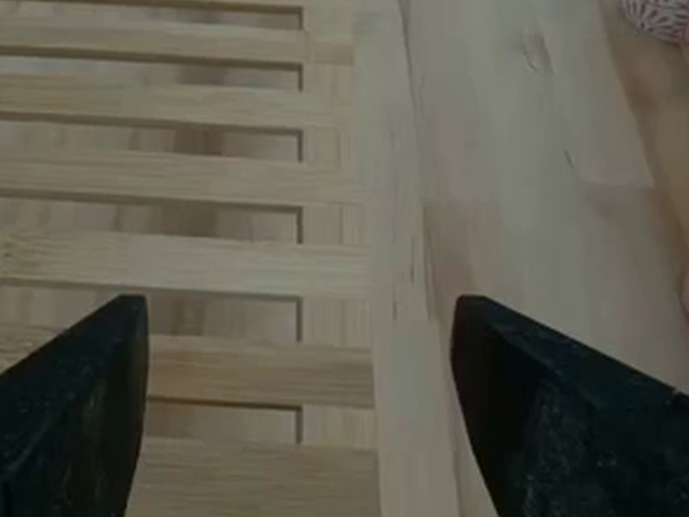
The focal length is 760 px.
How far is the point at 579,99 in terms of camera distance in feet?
1.611

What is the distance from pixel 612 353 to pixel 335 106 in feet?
0.772

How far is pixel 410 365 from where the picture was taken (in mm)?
372

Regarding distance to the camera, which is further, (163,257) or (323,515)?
(163,257)

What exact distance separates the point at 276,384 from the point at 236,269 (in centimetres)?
3.1

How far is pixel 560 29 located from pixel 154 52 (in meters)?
0.384

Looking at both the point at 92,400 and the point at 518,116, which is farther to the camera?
the point at 518,116

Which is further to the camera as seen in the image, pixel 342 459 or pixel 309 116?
pixel 309 116

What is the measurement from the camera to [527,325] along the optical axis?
0.326 ft

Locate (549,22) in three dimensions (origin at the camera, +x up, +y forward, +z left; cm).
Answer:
(16.2, 53.2, -13.8)

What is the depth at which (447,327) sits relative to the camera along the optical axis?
0.387 m

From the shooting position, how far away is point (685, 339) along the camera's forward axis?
0.404 meters

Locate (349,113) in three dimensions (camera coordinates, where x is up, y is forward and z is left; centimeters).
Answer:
(4.1, 21.7, -0.1)

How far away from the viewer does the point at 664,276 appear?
0.424 metres

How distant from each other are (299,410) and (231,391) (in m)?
0.015

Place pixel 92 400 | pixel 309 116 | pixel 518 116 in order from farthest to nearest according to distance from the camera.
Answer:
1. pixel 518 116
2. pixel 309 116
3. pixel 92 400

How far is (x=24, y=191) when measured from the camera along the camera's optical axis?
18.2cm

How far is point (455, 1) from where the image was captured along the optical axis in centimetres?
53.3

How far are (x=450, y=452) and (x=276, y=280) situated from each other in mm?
197

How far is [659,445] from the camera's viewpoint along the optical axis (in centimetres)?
7.0

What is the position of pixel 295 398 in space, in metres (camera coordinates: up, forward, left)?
(-0.030, 0.168, 0.011)

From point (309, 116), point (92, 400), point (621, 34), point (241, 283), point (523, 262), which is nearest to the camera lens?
point (92, 400)

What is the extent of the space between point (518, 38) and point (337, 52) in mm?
321
